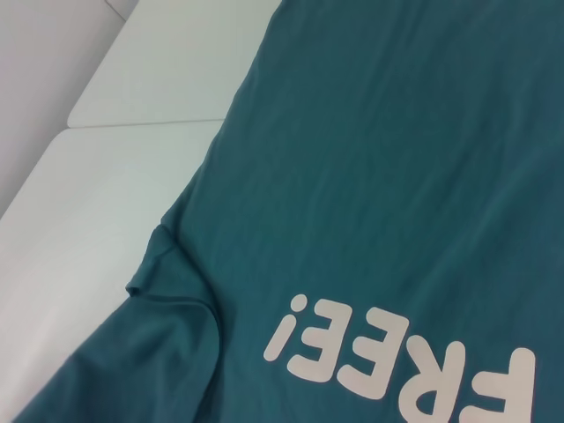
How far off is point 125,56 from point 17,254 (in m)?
0.32

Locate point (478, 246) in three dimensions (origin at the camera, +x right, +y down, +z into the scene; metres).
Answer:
(0.115, 0.019, 0.322)

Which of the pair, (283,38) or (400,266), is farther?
(283,38)

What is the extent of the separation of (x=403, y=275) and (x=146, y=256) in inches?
8.98

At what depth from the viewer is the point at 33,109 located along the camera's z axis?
2.561 ft

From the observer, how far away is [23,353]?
1.725 ft

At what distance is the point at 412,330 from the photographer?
0.32 m

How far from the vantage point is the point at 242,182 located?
1.553ft

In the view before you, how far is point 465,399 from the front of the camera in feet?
0.93

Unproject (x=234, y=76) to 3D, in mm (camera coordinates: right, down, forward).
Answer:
(-57, -150, 581)

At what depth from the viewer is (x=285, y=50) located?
54.2 centimetres

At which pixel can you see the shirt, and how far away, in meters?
[397,177], 0.383 meters

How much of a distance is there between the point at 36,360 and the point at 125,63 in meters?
0.43

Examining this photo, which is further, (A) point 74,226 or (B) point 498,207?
(A) point 74,226

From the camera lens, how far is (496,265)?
310 mm

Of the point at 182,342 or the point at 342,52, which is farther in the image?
the point at 342,52

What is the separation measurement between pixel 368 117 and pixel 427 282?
159 millimetres

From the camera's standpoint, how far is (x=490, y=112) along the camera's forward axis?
369mm
